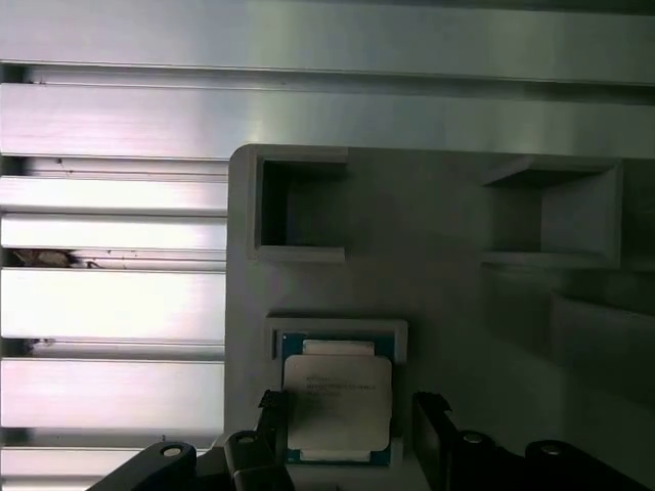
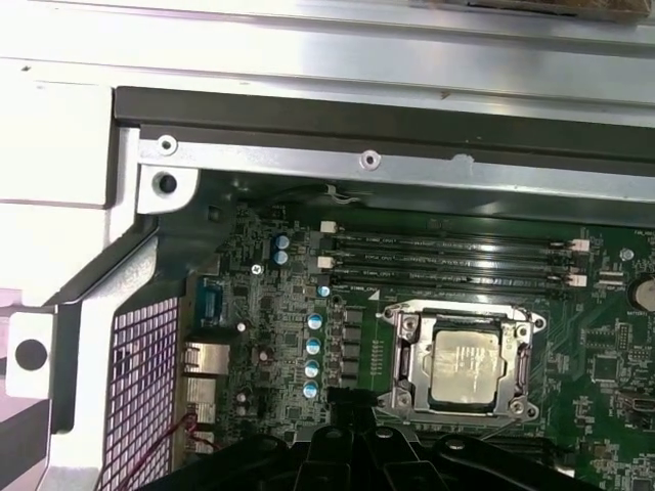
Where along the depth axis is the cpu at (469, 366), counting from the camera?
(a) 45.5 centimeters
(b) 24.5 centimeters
(b)
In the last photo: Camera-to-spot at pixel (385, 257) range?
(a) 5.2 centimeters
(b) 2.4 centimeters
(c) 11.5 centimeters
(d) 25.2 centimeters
(d)
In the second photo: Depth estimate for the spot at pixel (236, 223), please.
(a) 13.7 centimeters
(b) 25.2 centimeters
(b)
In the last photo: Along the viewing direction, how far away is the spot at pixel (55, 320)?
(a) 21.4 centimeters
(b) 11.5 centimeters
(b)
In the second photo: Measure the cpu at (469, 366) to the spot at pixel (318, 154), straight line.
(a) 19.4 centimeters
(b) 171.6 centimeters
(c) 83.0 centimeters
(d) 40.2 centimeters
(a)
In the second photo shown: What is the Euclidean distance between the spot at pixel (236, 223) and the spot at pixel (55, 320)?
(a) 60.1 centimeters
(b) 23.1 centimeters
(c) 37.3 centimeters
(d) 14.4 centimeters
(d)
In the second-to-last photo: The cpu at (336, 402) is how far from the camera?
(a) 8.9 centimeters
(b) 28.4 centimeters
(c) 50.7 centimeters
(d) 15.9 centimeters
(d)
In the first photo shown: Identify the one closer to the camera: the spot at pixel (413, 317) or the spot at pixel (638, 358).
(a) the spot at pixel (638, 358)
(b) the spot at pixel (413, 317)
(a)
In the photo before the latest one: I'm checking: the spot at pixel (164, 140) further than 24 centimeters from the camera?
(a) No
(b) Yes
(a)
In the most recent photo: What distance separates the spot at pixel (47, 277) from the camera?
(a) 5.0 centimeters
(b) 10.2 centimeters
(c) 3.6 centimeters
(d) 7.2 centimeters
(b)
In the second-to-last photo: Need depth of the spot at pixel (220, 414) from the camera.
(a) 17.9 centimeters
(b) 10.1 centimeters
(a)
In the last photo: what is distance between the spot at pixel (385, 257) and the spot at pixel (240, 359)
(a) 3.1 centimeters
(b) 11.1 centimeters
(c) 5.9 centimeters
(b)
